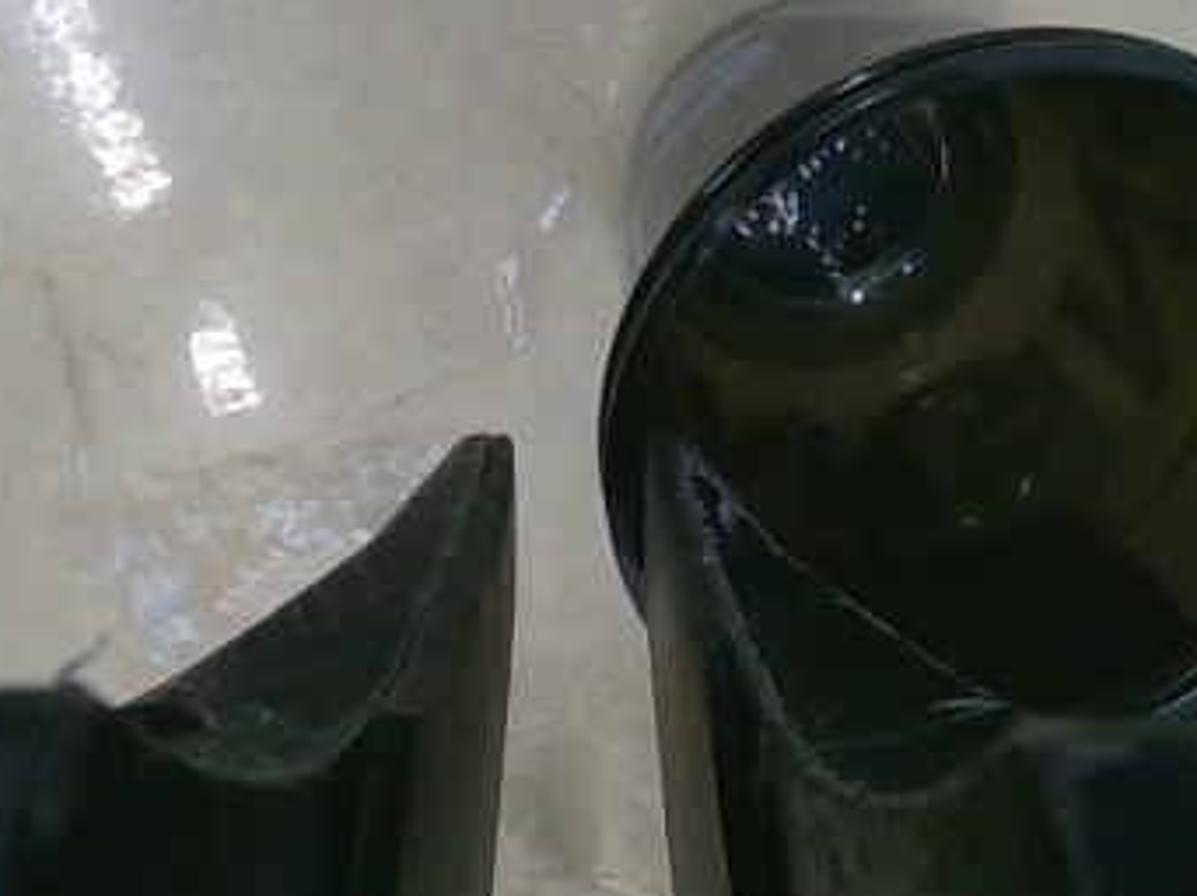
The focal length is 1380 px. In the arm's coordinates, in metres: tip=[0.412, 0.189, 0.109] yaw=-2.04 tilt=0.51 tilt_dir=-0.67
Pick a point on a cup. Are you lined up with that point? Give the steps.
Cup: pixel (1020, 348)
Spot straight below the gripper: (522, 197)
Gap right in the picture ≈ 0.077 m
Gap up in the picture ≈ -0.017 m
Picture right, in the arm's axes = (cos(yaw), sin(yaw)) = (cos(-2.04), sin(-2.04)) = (-0.452, -0.892)
Picture up, in the arm's axes = (-sin(yaw), cos(yaw)) = (0.892, -0.452)
Move = gap right × picture right + gap up × picture up = 0.077 × (-0.452, -0.892) + (-0.017) × (0.892, -0.452) = (-0.050, -0.061) m
Target = tip + move = (0.412, 0.189) + (-0.050, -0.061) = (0.362, 0.128) m
Length of the move = √((-0.050)² + (-0.061)²) = 0.079 m
Lined up (within 0.02 m)? 0.079 ≥ 0.02, so no
